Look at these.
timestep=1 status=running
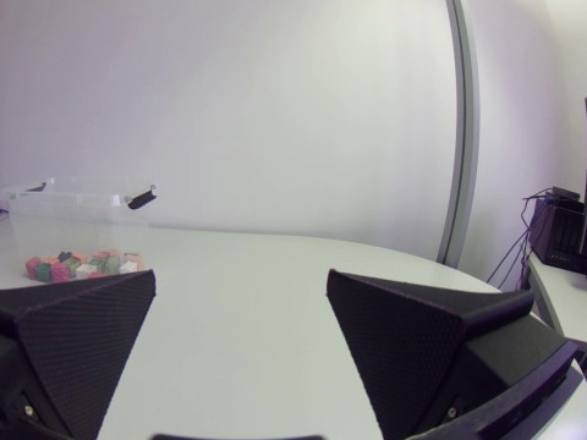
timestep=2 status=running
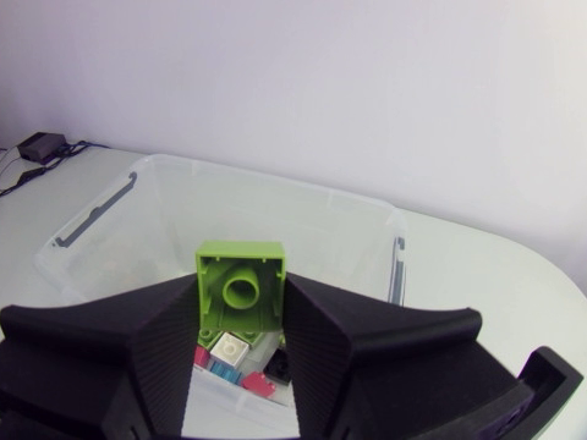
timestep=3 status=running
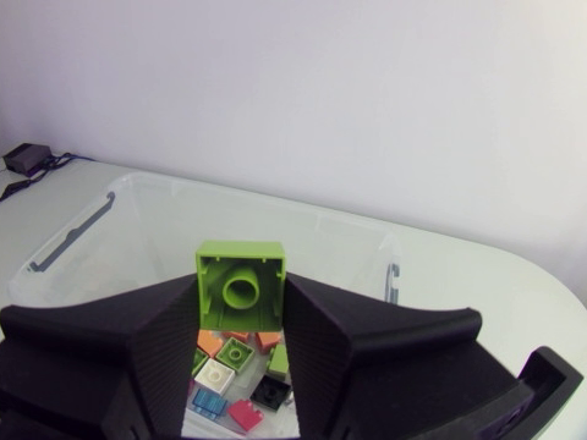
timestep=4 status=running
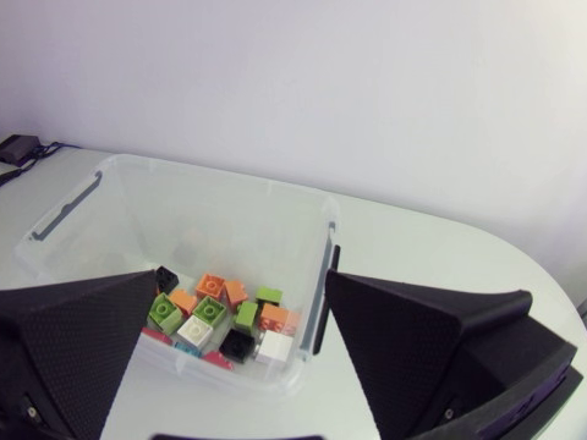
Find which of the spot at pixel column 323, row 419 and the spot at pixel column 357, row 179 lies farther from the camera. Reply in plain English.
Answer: Probably the spot at pixel column 357, row 179.
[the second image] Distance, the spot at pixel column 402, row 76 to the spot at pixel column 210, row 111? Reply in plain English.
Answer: Close to 37 cm.
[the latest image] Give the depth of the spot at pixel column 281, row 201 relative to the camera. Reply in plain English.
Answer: About 27 cm from the camera.
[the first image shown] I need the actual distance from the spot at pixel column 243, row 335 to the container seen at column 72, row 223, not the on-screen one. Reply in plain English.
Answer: 30 cm
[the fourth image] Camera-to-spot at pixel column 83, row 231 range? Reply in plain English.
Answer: Maybe 26 cm.
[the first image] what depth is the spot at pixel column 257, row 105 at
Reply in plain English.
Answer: The depth is 72 cm.
